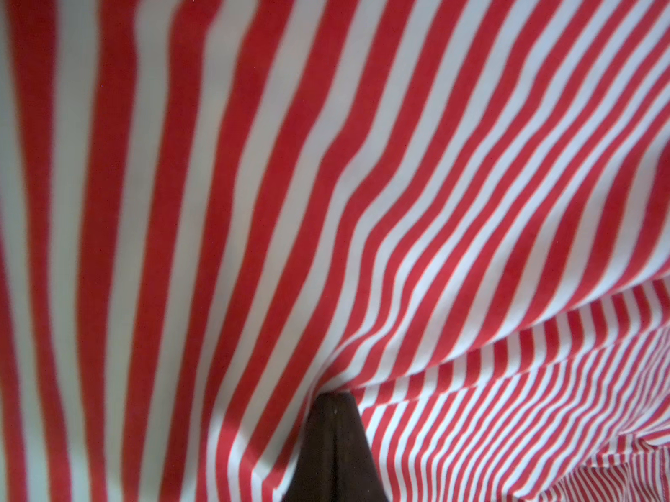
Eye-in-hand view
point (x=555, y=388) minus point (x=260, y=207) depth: 69 millimeters.
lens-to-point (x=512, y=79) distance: 63 millimeters.
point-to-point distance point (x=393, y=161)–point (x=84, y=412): 96 millimeters.
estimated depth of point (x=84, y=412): 70 millimeters.
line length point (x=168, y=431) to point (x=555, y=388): 161 millimeters.
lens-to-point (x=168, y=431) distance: 78 millimeters.
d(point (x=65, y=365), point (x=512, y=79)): 119 millimeters.
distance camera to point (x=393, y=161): 68 millimeters.
